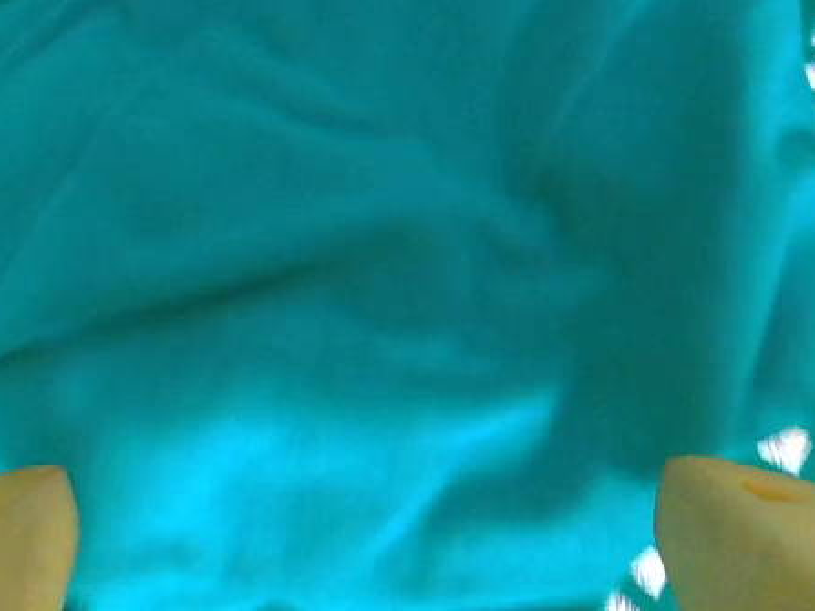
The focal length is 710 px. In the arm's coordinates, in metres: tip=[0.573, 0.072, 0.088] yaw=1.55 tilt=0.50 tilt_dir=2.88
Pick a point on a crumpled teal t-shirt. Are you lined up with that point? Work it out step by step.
Crumpled teal t-shirt: pixel (309, 214)
Going straight down, the gripper lands at: (333, 418)
Gap right in the image ≈ -0.004 m
Gap up in the image ≈ 0.040 m
Image right, in the arm's axes = (cos(yaw), sin(yaw)) = (cos(1.55), sin(1.55)) = (0.021, 1.000)
Image up, in the arm's axes = (-sin(yaw), cos(yaw)) = (-1.000, 0.021)
Move = gap right · image right + gap up · image up = -0.004 · (0.021, 1.000) + 0.040 · (-1.000, 0.021) = (-0.040, -0.003) m
Goal = tip + move = (0.573, 0.072) + (-0.040, -0.003) = (0.533, 0.069) m
Distance to move = √((-0.040)² + (-0.003)²) = 0.040 m
Lined up (within 0.02 m)? 0.040 ≥ 0.02, so no
